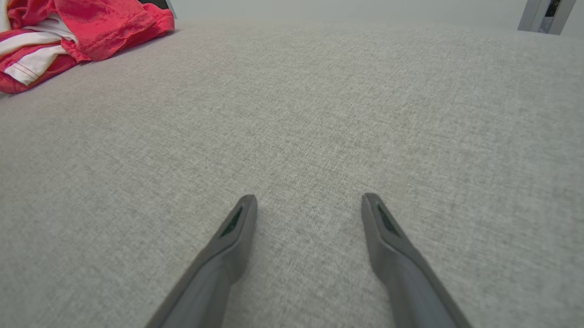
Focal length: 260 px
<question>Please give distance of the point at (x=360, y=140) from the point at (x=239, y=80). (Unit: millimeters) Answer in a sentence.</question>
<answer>distance from the point at (x=360, y=140) to the point at (x=239, y=80) is roughly 110 mm</answer>
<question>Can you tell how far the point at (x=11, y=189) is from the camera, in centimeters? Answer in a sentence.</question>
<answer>The distance between the lens and the point at (x=11, y=189) is 15.8 cm.</answer>
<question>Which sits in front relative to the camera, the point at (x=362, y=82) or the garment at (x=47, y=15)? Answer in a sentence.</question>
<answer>Out of the point at (x=362, y=82) and the garment at (x=47, y=15), closest to the camera is the point at (x=362, y=82).</answer>
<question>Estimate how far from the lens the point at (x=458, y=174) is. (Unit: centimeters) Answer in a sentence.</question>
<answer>From where the picture was taken, the point at (x=458, y=174) is about 9.8 cm away.</answer>
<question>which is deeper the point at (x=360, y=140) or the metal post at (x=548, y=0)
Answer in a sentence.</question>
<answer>Between the metal post at (x=548, y=0) and the point at (x=360, y=140), the one that lies farther from the camera is the metal post at (x=548, y=0).</answer>
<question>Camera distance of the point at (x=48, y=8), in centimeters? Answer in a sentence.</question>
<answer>The range from the camera to the point at (x=48, y=8) is 29.5 cm.</answer>
